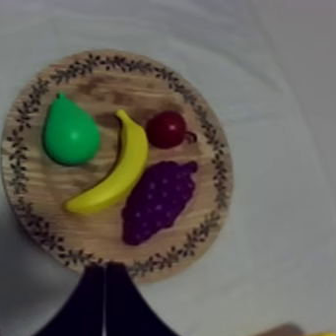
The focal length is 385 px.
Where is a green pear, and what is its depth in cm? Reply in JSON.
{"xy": [70, 133], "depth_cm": 41.3}
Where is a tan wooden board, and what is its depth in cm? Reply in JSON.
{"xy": [36, 197], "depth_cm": 42.4}
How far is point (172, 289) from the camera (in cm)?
46.2
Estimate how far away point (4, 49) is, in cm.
45.7
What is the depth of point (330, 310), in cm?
54.5
